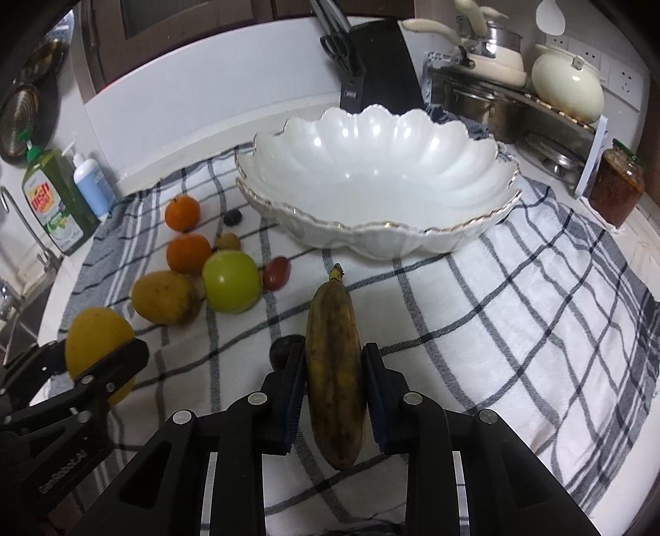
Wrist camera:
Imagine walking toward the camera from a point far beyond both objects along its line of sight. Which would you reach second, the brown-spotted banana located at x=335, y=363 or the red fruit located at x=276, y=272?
the brown-spotted banana
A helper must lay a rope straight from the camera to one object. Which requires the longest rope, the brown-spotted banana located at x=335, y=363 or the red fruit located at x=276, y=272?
the red fruit
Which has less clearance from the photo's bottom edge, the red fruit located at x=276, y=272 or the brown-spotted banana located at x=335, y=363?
the brown-spotted banana
